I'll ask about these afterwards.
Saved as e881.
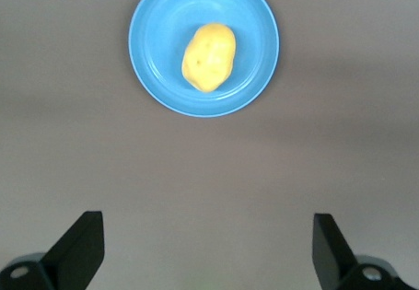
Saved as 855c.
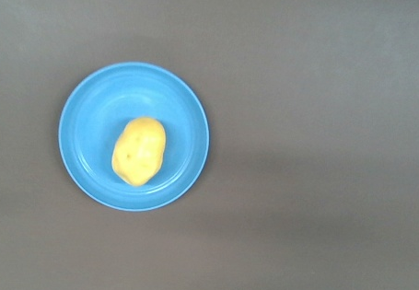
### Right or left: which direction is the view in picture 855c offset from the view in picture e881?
right

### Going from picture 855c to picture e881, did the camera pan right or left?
left

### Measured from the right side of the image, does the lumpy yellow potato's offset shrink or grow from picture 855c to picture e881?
shrink

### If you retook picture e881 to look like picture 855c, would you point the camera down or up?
up

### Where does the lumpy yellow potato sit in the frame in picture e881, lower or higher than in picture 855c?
higher

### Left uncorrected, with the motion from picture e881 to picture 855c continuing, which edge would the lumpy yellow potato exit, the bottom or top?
bottom

